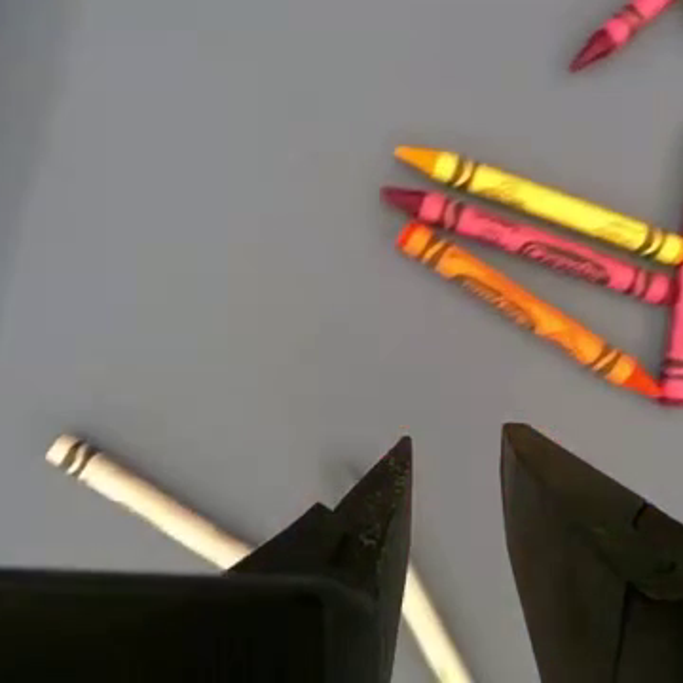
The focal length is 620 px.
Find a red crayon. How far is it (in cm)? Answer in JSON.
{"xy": [600, 40], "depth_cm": 18.3}
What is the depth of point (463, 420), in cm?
18.6
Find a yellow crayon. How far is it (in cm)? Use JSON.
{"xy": [479, 179], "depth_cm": 18.0}
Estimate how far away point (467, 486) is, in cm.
18.6
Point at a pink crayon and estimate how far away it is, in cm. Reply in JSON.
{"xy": [448, 215], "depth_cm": 17.9}
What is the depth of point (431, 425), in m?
0.185
